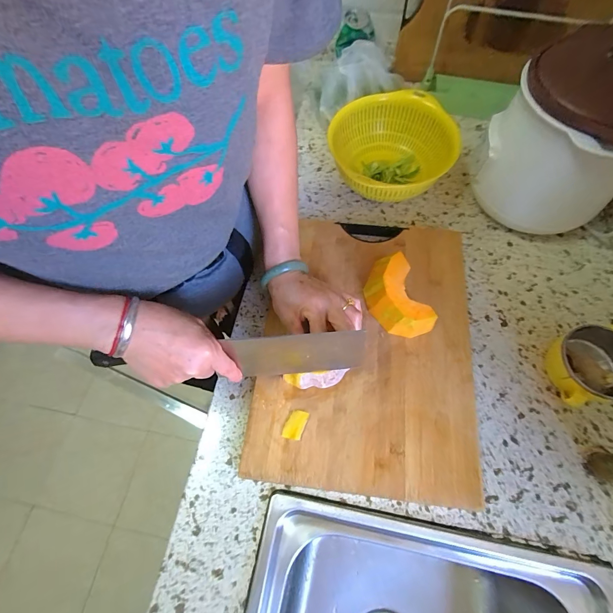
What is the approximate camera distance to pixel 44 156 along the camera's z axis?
190mm

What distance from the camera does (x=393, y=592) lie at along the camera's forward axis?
1.735 ft

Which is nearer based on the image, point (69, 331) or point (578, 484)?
point (69, 331)

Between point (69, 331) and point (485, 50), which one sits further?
point (485, 50)

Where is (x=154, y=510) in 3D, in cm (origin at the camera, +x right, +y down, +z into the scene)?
(-52.4, 70.3, 111.0)

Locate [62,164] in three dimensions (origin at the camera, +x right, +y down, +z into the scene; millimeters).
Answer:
(-147, -85, 197)

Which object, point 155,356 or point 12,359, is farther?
point 12,359

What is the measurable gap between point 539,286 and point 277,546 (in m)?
0.528

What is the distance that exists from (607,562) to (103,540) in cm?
128.9

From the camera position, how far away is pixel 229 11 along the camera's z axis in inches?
7.68

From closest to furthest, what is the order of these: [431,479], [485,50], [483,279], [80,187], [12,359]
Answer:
[80,187], [431,479], [483,279], [485,50], [12,359]

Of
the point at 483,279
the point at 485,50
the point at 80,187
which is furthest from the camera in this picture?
the point at 485,50

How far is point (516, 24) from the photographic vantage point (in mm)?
608

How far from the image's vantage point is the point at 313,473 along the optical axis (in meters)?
0.391

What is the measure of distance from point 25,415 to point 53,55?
59.69 inches

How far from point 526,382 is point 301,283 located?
13.66 inches

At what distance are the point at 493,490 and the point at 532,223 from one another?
0.397m

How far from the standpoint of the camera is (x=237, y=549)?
0.383m

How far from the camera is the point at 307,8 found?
0.262 metres

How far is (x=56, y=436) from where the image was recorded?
119.2 centimetres

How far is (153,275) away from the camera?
31.7 cm

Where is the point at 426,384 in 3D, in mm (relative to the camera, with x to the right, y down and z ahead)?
(161, 106, 432)

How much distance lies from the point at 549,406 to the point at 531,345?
0.284 ft
